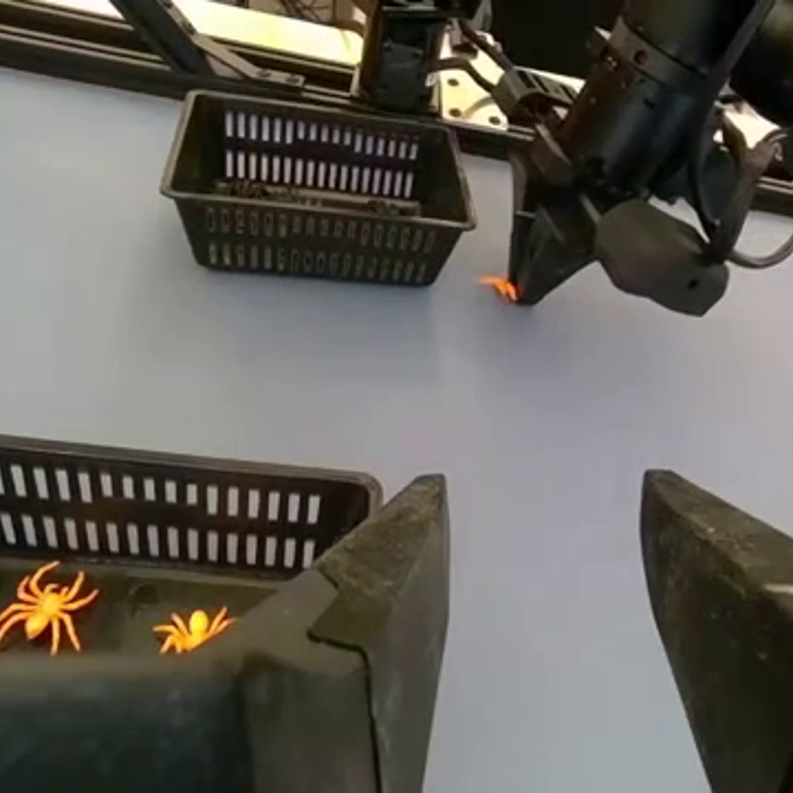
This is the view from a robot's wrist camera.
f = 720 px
Tell me how far the end effector's fingertips are from the orange spider @ (496, 283). Answer in inches. Digits only. 13.1
